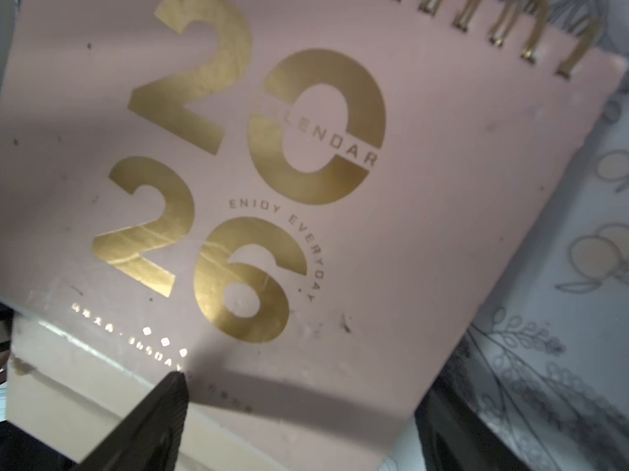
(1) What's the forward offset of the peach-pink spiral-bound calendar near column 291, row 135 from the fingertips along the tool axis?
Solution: About 1.1 centimeters
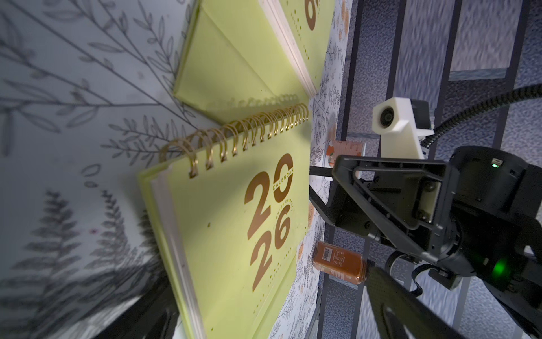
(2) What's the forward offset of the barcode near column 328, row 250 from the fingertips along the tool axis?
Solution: About 19.6 centimeters
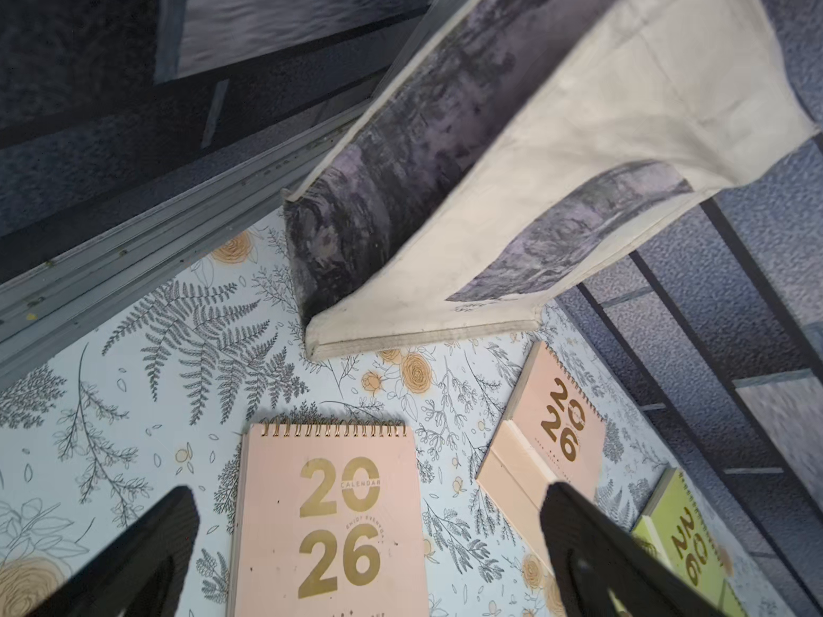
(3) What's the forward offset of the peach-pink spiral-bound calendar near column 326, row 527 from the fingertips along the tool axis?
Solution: About 10.2 centimeters
